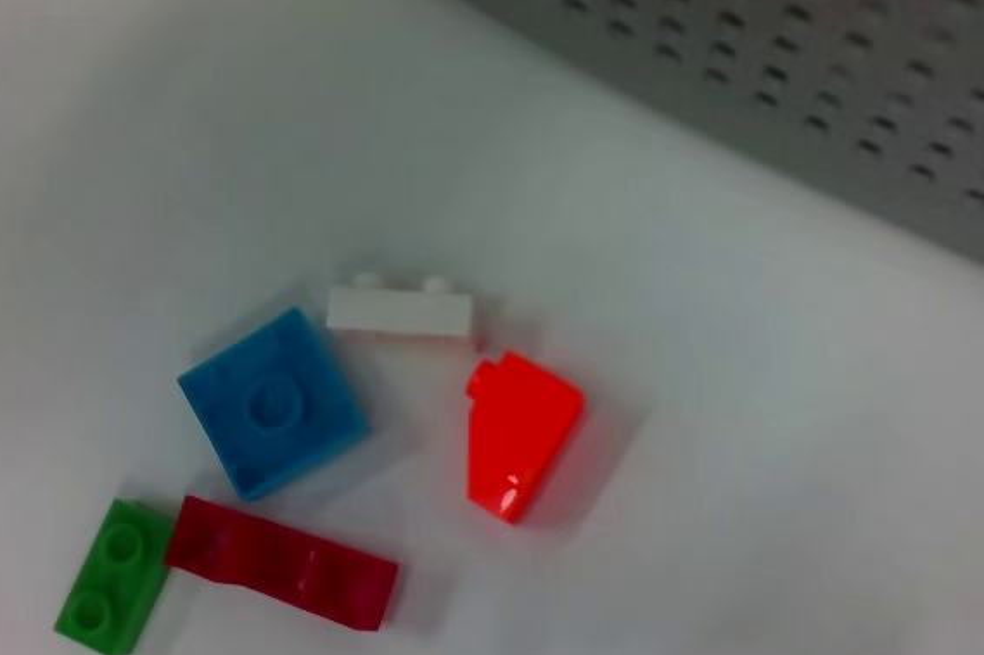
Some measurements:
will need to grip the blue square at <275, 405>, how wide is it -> 3.2 centimeters
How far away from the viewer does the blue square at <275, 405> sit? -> 23.0 centimeters
